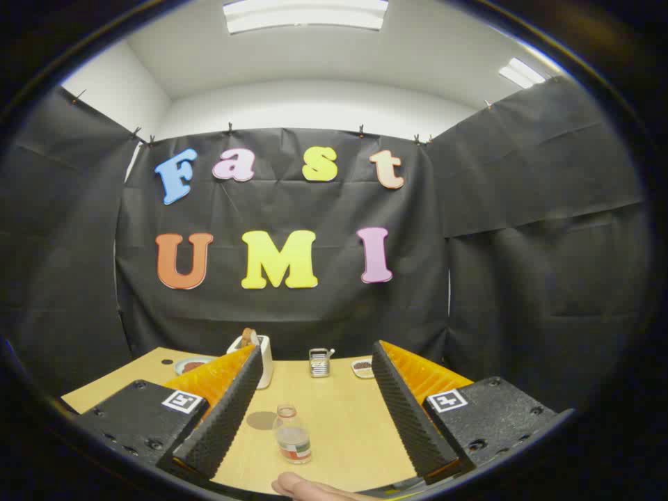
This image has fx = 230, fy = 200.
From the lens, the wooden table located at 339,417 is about 457 mm away.
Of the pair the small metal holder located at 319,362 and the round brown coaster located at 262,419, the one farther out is the small metal holder.
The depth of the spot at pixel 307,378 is 696 mm.
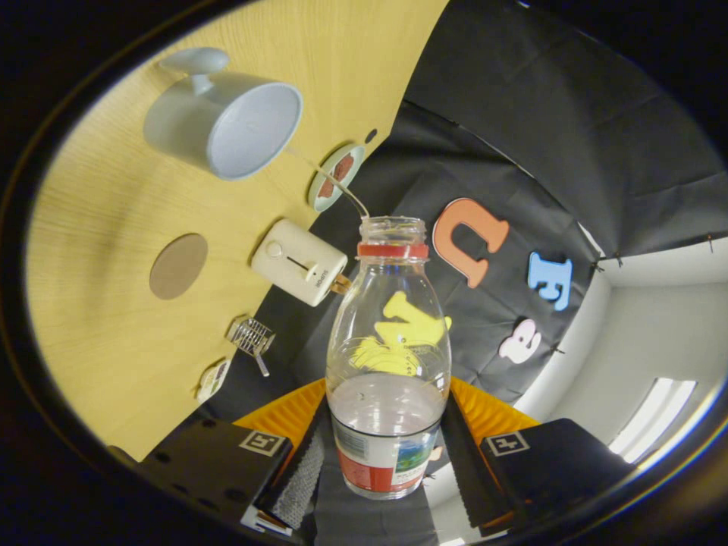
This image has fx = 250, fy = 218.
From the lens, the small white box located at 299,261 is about 461 mm away.
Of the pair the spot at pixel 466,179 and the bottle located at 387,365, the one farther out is the spot at pixel 466,179.
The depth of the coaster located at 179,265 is 258 mm.
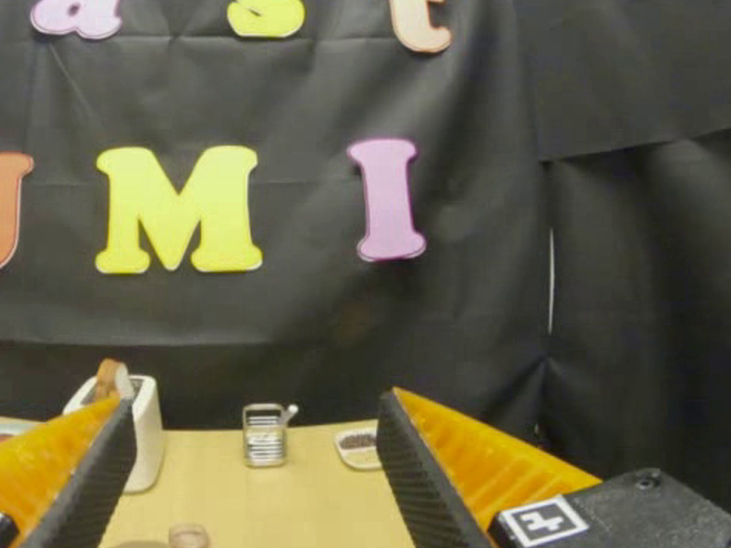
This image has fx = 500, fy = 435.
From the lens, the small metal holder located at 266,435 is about 810 mm away.
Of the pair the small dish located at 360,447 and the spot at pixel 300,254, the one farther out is the spot at pixel 300,254.
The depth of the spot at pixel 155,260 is 969 mm.
